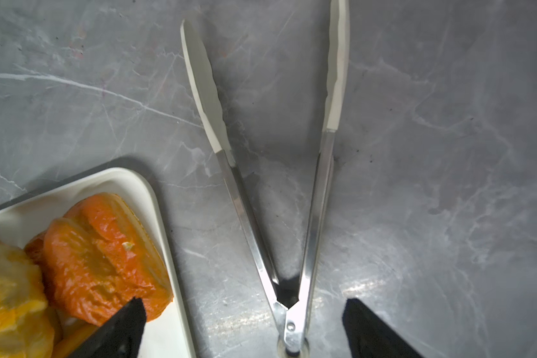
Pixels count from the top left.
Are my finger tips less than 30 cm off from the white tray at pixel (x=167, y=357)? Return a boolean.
true
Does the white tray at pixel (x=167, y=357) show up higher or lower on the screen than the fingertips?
lower
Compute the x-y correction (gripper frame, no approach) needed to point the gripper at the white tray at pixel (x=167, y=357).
left 6.5 cm; down 12.5 cm
